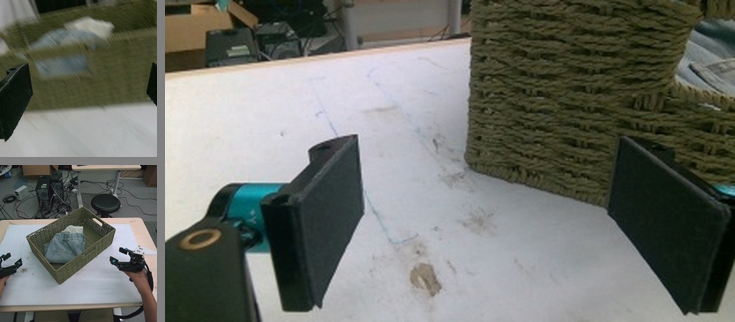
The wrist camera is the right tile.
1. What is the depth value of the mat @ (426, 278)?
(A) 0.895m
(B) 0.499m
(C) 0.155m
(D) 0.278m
C
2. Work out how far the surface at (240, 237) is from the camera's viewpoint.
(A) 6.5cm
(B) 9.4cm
A
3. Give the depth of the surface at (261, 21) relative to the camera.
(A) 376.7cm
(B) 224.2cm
B
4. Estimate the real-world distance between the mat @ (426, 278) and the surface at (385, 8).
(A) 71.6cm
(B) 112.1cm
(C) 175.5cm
C
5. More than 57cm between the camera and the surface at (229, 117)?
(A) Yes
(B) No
B
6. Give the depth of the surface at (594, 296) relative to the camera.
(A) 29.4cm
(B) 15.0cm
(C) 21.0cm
B
